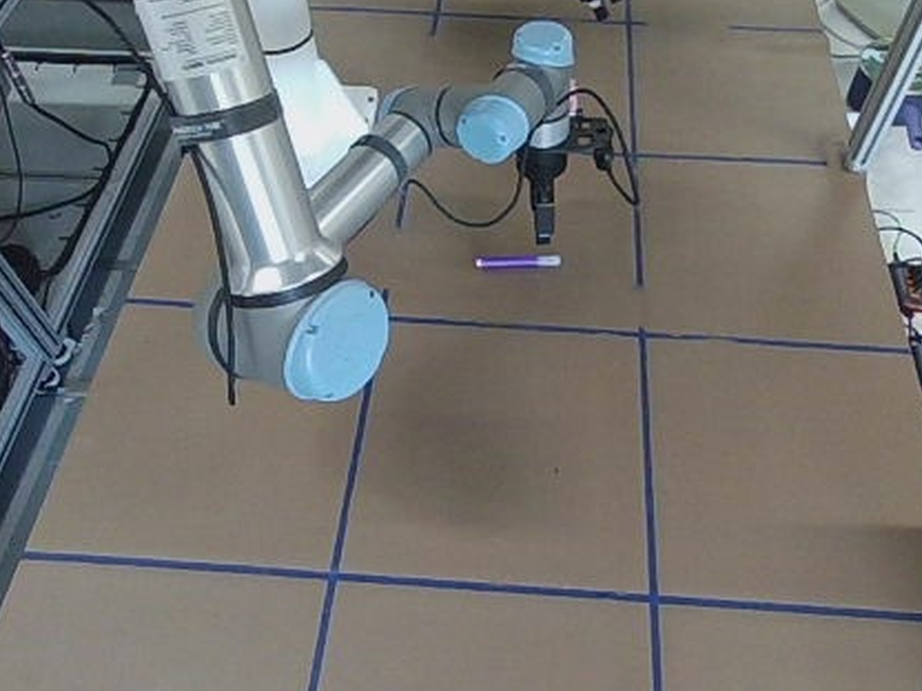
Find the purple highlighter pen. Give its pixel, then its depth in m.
(552, 260), 1.315 m
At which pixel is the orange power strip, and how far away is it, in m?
(914, 284), 1.379 m
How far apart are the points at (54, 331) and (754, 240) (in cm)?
176.6
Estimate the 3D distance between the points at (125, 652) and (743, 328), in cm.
94.9
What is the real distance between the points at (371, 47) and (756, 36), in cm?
78.1
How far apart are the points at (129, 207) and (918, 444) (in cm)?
226.5
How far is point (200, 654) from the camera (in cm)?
97.0
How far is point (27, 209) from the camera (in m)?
2.366
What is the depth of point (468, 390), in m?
1.180
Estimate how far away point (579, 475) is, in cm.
110.4
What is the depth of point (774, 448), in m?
1.134
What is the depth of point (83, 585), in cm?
101.6
